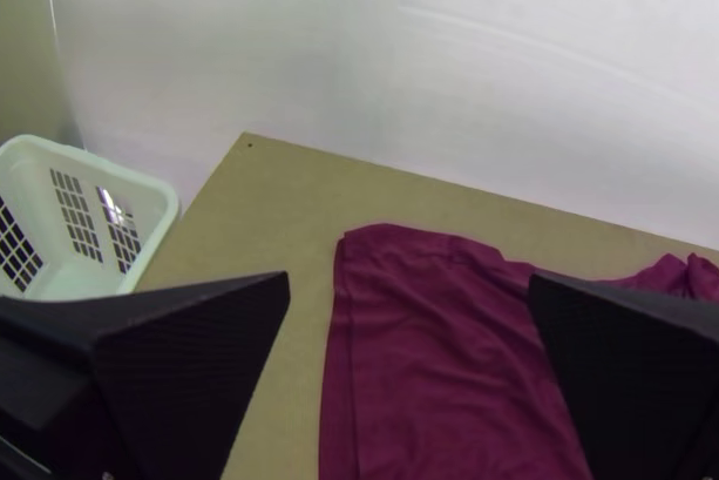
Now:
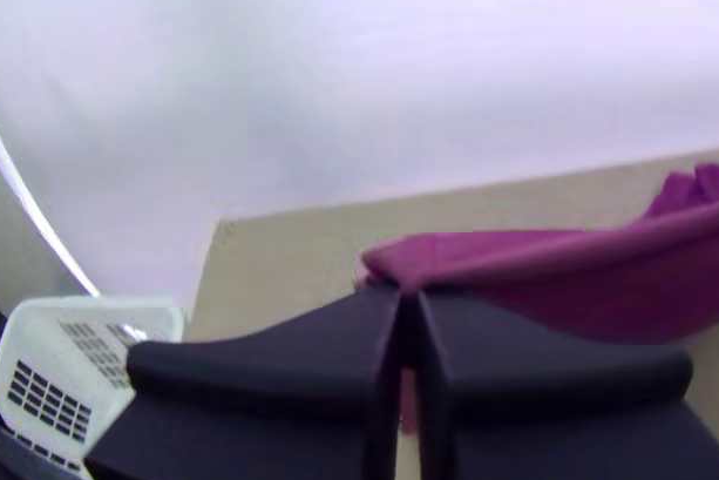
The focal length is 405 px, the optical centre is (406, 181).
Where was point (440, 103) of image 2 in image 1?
[488, 106]
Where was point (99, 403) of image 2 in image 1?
[53, 259]
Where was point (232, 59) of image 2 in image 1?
out of view
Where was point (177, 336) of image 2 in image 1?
[165, 223]
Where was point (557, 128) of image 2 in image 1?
[581, 172]
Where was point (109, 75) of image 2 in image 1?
out of view
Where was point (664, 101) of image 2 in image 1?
[683, 187]
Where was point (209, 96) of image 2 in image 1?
[283, 14]
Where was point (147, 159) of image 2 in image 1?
[199, 48]
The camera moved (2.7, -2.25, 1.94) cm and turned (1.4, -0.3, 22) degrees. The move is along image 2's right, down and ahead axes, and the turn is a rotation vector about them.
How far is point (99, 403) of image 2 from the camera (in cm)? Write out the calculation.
In image 1: (53, 259)
Lens distortion: too large to triangulate
Depth ≈ 51.7 cm
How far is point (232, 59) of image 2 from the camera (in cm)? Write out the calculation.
In image 1: out of view, so can't triangulate
Depth ≈ 45.4 cm
